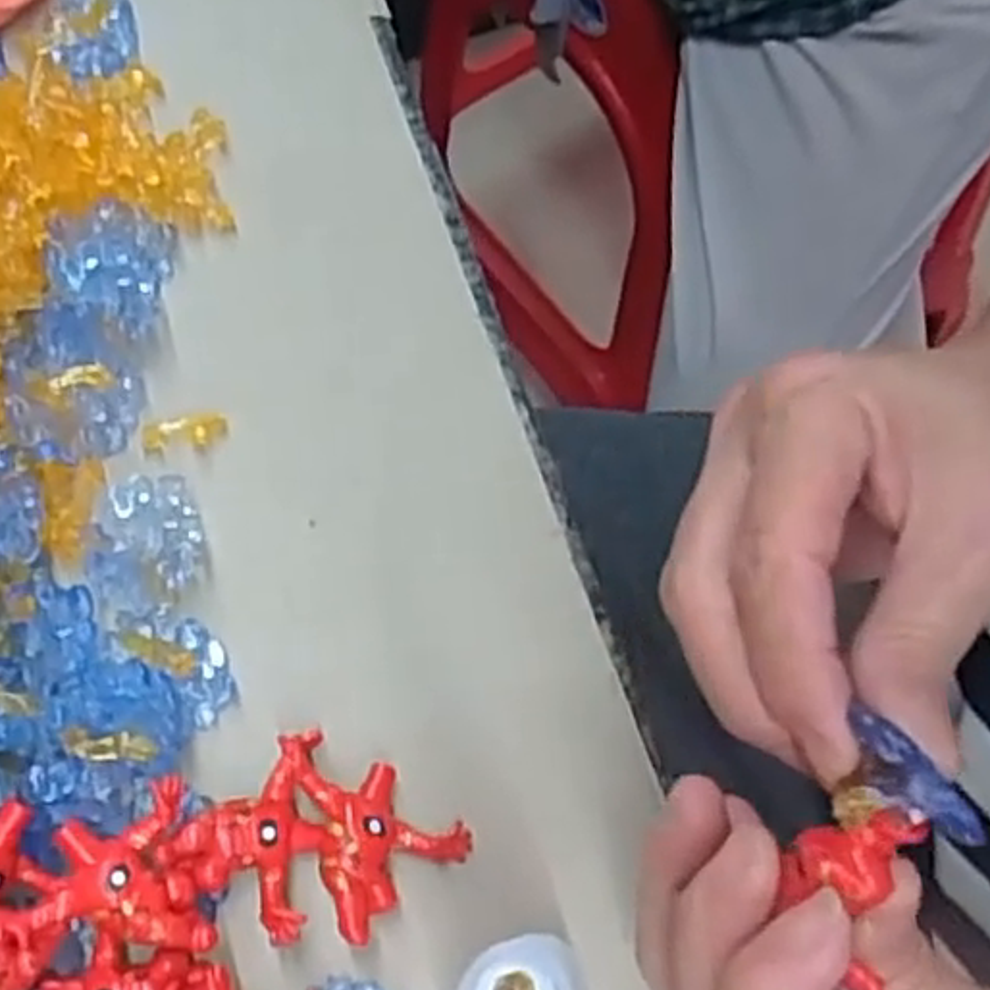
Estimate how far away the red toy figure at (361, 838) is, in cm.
31.2
